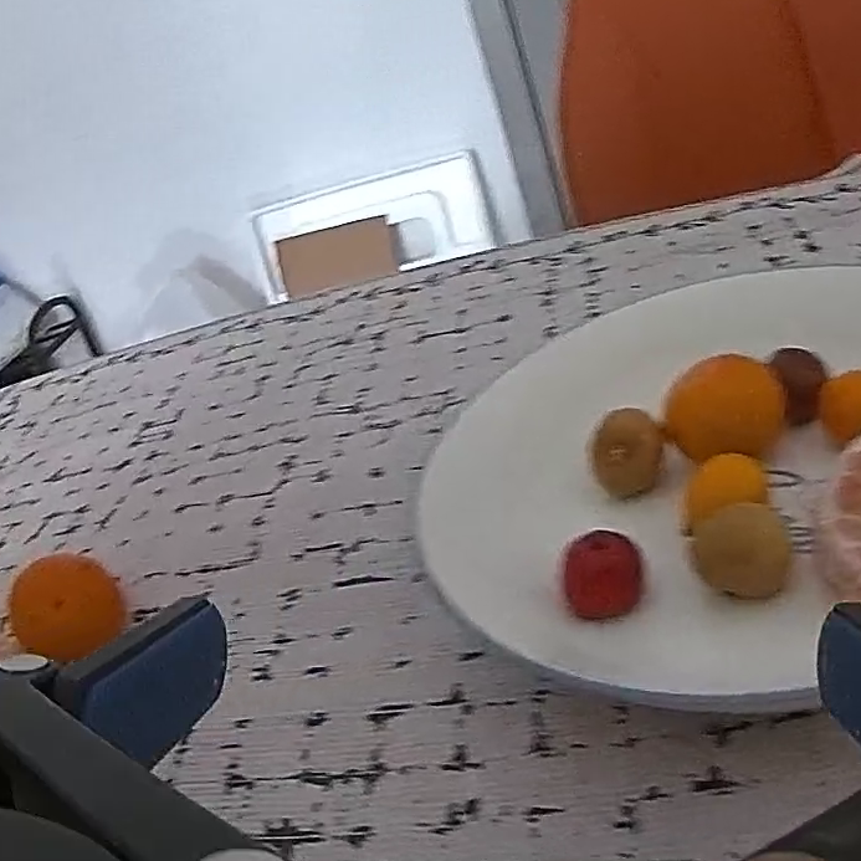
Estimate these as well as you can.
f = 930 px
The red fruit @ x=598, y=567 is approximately 2.2 cm in width.
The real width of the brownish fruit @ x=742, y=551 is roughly 2.8 cm.
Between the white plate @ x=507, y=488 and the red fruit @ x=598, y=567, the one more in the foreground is the red fruit.
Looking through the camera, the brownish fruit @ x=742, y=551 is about 23.7 cm away.
